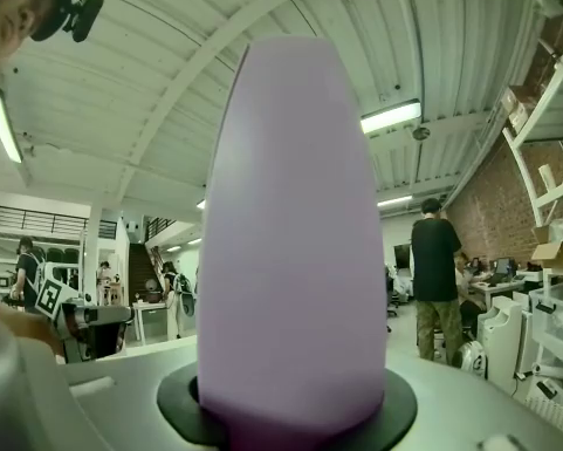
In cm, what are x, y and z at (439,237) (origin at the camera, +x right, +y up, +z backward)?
(140.0, -6.9, -124.5)

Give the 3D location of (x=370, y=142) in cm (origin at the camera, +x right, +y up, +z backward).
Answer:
(122.4, 118.9, -223.2)

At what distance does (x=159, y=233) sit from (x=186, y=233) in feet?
5.673

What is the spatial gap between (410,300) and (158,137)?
21.827 feet

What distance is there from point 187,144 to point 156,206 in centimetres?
233.7

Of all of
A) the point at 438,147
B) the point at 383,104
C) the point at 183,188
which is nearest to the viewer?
the point at 383,104

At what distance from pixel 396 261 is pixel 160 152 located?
240.13 inches

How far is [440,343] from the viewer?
145.3cm

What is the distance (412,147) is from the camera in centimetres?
229.9

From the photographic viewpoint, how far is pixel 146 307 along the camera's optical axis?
262.3 centimetres

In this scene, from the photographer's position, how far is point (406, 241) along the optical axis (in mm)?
4544

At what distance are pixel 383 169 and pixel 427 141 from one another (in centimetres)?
94.8

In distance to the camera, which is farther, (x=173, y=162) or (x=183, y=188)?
(x=183, y=188)

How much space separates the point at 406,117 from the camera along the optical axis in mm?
1350

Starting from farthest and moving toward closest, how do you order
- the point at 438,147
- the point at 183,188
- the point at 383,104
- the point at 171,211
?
the point at 171,211
the point at 183,188
the point at 438,147
the point at 383,104

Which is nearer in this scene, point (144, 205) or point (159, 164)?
point (159, 164)

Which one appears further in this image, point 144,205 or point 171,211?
point 171,211

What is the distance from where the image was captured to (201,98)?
5.069 feet

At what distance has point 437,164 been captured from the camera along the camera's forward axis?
8.778 feet

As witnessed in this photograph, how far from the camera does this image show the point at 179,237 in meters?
5.690

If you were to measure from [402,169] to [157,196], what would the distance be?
16.222 ft

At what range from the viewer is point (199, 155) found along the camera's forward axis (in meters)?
2.398

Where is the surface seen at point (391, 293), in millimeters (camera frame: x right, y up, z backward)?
(1814, -1087, -2471)
